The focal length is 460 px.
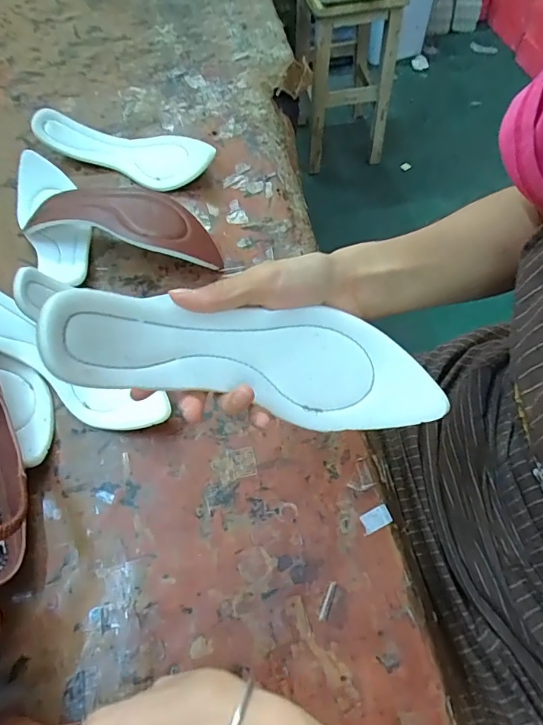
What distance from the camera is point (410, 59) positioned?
1788 mm

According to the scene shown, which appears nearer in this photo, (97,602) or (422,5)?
(97,602)

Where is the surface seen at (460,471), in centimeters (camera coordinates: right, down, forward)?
(17.0, 9.8, 41.4)

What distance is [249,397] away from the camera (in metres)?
0.275

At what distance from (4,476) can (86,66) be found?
0.642m

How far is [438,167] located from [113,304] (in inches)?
66.64

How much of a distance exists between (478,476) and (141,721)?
302 mm

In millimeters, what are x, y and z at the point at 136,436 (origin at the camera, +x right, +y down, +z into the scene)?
(-123, 67, 420)

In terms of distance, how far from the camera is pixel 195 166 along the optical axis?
54.7 centimetres

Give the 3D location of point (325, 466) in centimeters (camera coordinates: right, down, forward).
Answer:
(4.6, 9.0, 39.9)

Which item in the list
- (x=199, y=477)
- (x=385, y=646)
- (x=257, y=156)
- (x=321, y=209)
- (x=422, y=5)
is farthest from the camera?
(x=422, y=5)

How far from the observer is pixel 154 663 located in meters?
0.336

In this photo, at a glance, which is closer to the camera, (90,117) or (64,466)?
(64,466)

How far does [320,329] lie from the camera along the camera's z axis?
0.978 ft

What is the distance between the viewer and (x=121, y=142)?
620 mm

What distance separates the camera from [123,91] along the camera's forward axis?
2.203 feet

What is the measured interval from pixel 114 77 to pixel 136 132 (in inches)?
5.63

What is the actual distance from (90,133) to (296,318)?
0.499m

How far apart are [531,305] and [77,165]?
571 mm

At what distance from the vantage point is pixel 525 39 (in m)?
1.683

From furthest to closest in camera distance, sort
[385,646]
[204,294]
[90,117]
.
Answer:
[90,117], [385,646], [204,294]

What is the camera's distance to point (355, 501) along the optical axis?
0.384m

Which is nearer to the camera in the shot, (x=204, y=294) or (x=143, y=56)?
(x=204, y=294)
